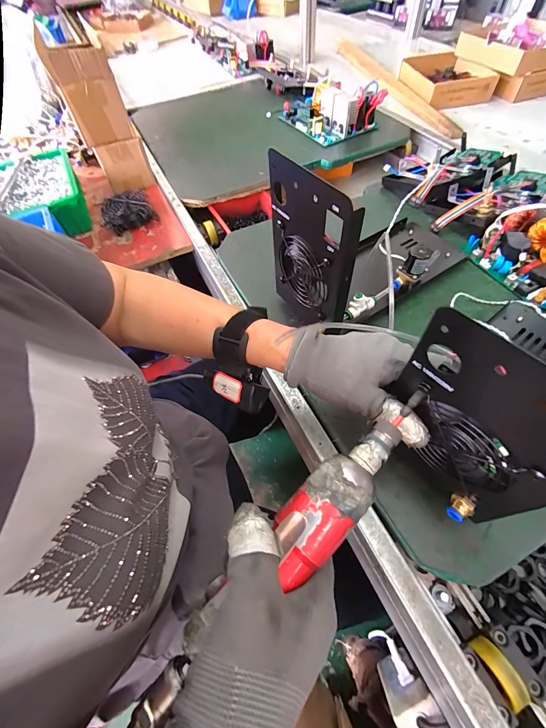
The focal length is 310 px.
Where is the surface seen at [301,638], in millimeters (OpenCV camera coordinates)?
(15, 144, 163)

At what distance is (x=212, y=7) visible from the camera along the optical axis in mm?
1472

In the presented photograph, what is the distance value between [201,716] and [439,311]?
0.791 ft

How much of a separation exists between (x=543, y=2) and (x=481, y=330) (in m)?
1.522

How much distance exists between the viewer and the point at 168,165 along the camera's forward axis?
28.84 inches

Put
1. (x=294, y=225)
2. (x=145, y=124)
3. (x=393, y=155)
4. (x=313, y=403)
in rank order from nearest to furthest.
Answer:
1. (x=294, y=225)
2. (x=313, y=403)
3. (x=393, y=155)
4. (x=145, y=124)

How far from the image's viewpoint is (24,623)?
151 millimetres

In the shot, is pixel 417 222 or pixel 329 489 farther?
pixel 417 222

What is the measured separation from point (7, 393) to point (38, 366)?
0.031 metres

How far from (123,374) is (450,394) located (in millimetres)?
249

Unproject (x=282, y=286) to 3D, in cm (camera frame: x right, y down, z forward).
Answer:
(1.3, -10.7, 43.4)

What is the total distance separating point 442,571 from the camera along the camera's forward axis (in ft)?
0.928

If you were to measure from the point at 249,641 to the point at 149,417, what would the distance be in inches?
7.04

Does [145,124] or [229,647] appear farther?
[145,124]

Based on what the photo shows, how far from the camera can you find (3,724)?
13.5cm

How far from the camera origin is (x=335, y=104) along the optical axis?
0.719 meters

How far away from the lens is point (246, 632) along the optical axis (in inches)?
5.82

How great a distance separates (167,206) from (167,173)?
14.3cm

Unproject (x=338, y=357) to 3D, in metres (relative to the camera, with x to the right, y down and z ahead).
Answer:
(0.056, -0.005, 0.265)

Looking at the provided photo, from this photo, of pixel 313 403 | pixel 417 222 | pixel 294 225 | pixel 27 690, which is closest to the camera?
pixel 27 690

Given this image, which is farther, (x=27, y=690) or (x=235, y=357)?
(x=235, y=357)

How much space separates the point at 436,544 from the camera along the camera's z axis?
0.962 ft

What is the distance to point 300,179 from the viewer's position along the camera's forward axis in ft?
0.948
